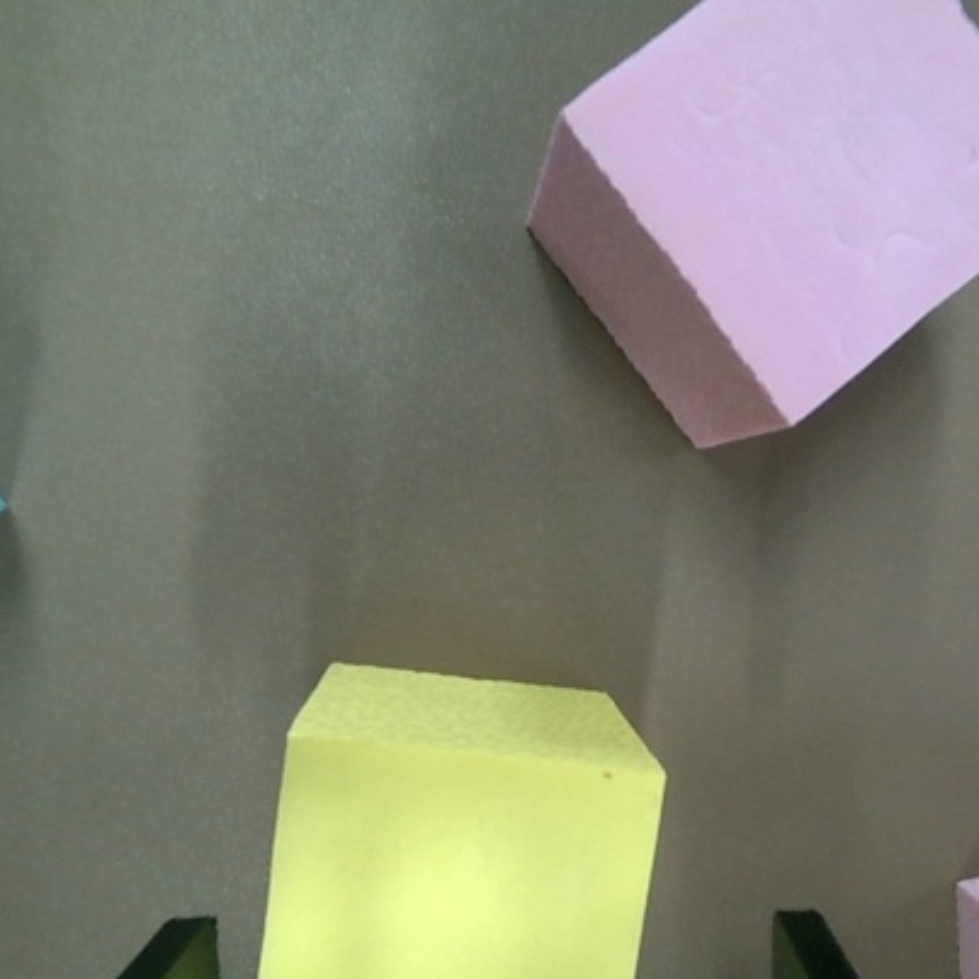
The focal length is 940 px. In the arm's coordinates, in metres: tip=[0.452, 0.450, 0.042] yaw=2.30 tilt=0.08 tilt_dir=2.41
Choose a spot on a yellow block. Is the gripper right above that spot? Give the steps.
Yellow block: at (455, 951)
Spot straight below the gripper: (495, 929)
Error right in the picture: about -0.007 m
Error up in the picture: about 0.007 m (measured in the arm's xy plane; from this camera angle, the point appears below the landing spot)
Picture right, in the arm's axes = (cos(yaw), sin(yaw)) = (cos(2.30), sin(2.30)) = (-0.666, 0.746)
Picture up, in the arm's axes = (-sin(yaw), cos(yaw)) = (-0.746, -0.666)
Move = error right * picture right + error up * picture up = -0.007 * (-0.666, 0.746) + 0.007 * (-0.746, -0.666) = (-0.001, -0.010) m
New position = tip + move = (0.452, 0.450) + (-0.001, -0.010) = (0.451, 0.440) m
Distance to move = sqrt((-0.001)^2 + (-0.010)^2) = 0.010 m
Lined up (within 0.02 m)? 0.010 < 0.02, so yes
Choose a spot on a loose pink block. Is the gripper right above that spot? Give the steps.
Loose pink block: at (795, 219)
Spot straight below the gripper: (495, 929)
Error right in the picture: about 0.048 m
Error up in the picture: about 0.117 m
Picture right, in the arm's axes = (cos(yaw), sin(yaw)) = (cos(2.30), sin(2.30)) = (-0.666, 0.746)
Picture up, in the arm's axes = (-sin(yaw), cos(yaw)) = (-0.746, -0.666)
Move = error right * picture right + error up * picture up = 0.048 * (-0.666, 0.746) + 0.117 * (-0.746, -0.666) = (-0.119, -0.042) m
New position = tip + move = (0.452, 0.450) + (-0.119, -0.042) = (0.333, 0.408) m
Distance to move = sqrt((-0.119)^2 + (-0.042)^2) = 0.126 m
Lined up (within 0.02 m)? 0.126 >= 0.02, so no
